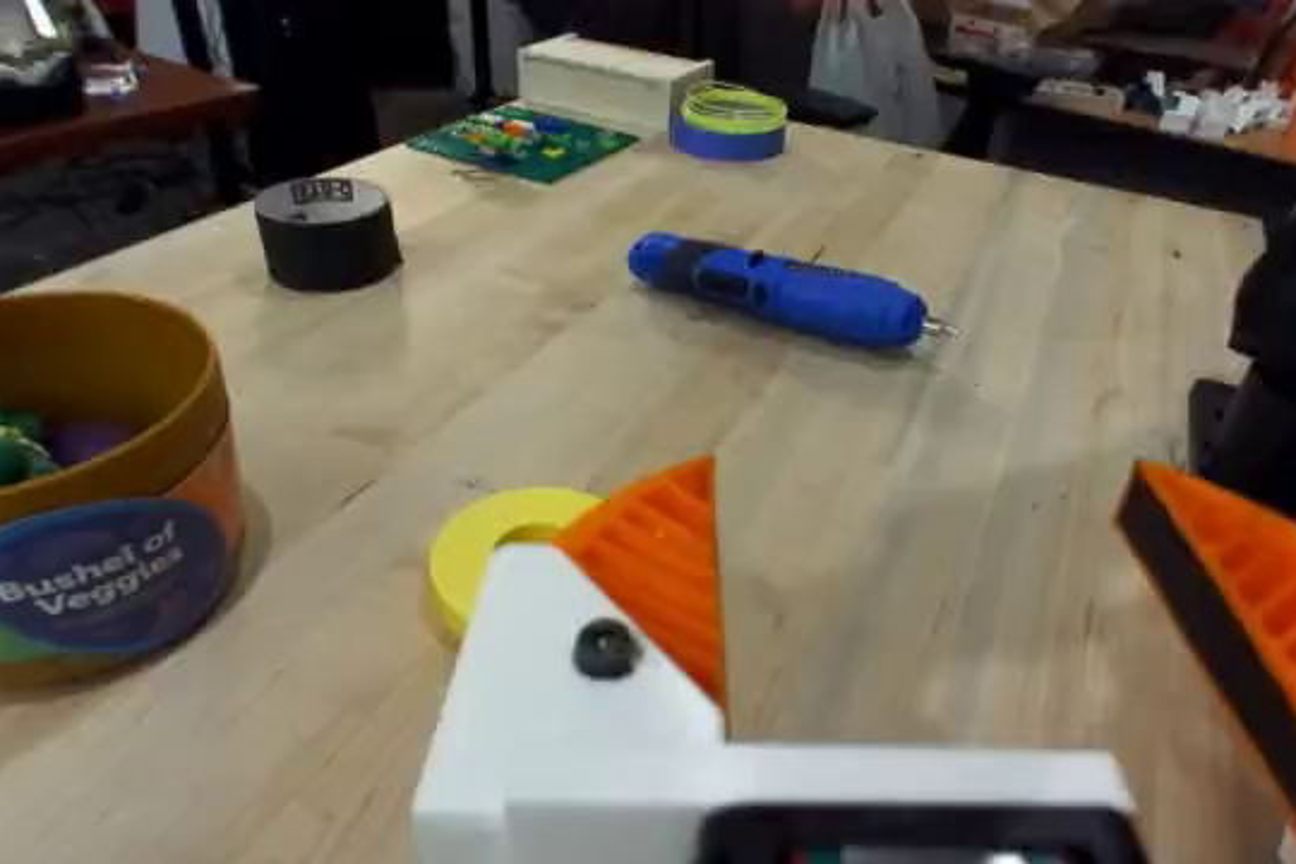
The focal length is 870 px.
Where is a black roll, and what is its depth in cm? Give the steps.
Position in the image: (330, 231)
Endpoints: (263, 247), (392, 219)
Apparent span = √((392 − 263)² + (247 − 219)²) = 132 px
Physical span ≈ 8.2 cm
Depth = focal length × physical span ÷ apparent span = 870 × 8.2 ÷ 132 = 54.0 cm
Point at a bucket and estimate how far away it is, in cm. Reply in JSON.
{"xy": [90, 469], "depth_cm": 27.2}
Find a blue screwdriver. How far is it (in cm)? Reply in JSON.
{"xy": [786, 289], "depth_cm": 56.4}
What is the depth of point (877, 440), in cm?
49.3
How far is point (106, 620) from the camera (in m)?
0.305
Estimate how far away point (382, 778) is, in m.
0.300
